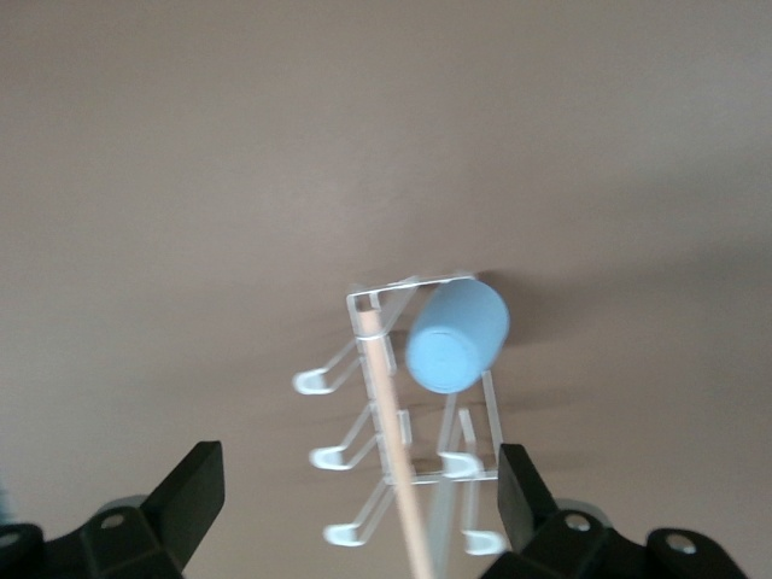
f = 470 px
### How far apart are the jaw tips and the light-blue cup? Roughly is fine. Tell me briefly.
Approximately 7in.

